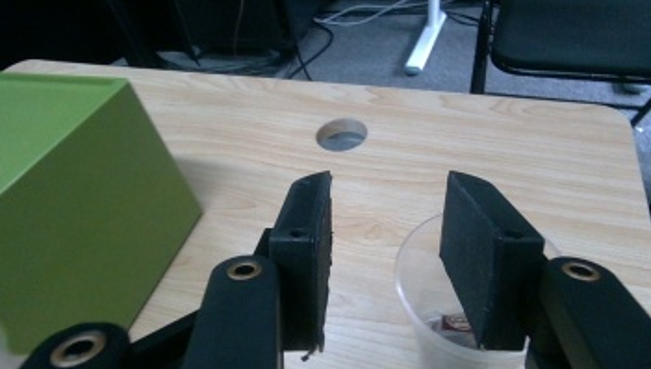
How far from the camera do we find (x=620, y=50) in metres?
0.693

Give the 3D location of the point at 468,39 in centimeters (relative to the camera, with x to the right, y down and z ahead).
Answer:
(58.5, -59.2, 162.0)

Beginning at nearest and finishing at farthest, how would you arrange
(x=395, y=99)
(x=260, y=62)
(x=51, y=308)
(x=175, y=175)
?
(x=51, y=308)
(x=175, y=175)
(x=395, y=99)
(x=260, y=62)

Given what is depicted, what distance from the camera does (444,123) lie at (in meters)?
0.377

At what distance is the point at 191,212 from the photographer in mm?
329

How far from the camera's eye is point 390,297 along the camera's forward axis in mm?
262

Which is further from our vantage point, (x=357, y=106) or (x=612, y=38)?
(x=612, y=38)

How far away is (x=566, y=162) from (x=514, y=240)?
0.969ft

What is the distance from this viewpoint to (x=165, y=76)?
0.531 meters

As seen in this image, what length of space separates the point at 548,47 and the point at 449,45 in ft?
3.064

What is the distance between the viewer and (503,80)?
4.431 ft

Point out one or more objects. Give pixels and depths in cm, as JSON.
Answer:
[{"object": "cup", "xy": [451, 351], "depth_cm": 14.9}, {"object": "green lid", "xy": [56, 210], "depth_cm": 22.0}]

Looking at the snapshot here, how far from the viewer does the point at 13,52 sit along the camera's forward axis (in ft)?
3.728

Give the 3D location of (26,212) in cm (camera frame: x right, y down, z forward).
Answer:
(-14.7, 1.4, 20.6)

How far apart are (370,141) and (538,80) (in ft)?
3.931

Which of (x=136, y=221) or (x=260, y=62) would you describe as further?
(x=260, y=62)

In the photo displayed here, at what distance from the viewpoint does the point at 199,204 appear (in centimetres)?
33.7

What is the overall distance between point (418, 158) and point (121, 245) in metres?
0.236
